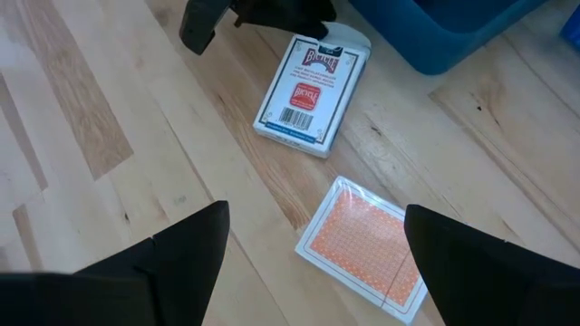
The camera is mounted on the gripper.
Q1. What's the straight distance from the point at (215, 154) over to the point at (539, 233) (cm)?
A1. 25.9 centimetres

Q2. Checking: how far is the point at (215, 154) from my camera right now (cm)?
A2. 26.4 centimetres

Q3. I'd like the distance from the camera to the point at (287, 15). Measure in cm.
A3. 24.7 centimetres

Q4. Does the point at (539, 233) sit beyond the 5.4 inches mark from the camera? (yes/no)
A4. Yes

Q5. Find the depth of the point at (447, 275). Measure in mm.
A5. 82 millimetres

